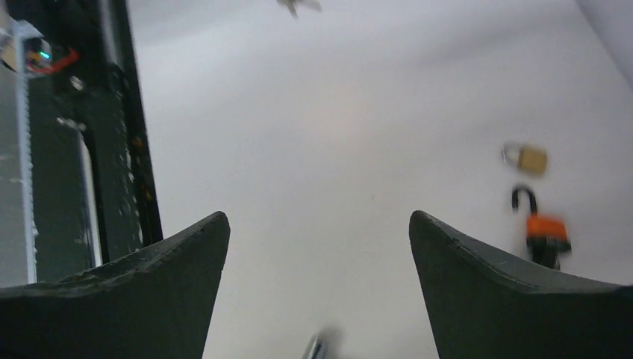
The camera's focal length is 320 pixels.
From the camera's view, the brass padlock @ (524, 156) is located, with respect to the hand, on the right.
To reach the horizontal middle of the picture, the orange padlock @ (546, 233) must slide left.
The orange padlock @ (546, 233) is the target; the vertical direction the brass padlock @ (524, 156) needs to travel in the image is down.
